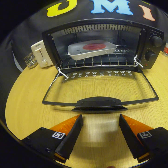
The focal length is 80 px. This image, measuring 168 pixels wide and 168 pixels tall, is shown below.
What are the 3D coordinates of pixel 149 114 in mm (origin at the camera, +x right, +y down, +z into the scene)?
(148, 84, 115)

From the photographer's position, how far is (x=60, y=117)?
0.16 m

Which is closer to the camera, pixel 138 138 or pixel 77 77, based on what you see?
pixel 138 138

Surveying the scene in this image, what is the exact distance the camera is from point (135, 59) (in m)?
0.17

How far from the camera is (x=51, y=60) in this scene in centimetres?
21.4

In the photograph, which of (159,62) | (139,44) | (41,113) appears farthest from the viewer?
(159,62)

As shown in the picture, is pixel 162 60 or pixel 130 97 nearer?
pixel 130 97

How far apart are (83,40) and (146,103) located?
1.329ft

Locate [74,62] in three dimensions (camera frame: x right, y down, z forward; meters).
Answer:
(-0.033, -0.078, 0.234)

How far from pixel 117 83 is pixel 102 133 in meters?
0.15

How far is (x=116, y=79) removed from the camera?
8.12 inches

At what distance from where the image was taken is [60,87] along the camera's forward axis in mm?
230

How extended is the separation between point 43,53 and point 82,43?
178 millimetres

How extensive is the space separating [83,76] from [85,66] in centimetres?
3.8

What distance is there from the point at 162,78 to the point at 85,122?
0.30 m

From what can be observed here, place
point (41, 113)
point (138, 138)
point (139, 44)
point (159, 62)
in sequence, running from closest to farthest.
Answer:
1. point (138, 138)
2. point (139, 44)
3. point (41, 113)
4. point (159, 62)

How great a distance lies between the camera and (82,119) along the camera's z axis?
0.469 feet

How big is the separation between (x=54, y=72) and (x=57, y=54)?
109 millimetres

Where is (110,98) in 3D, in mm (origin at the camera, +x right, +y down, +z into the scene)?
(47, 30, 128)

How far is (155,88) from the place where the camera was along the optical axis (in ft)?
0.50

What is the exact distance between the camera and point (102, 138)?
113 millimetres

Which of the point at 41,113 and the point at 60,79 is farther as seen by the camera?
the point at 60,79

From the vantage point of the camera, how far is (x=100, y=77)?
0.728 feet
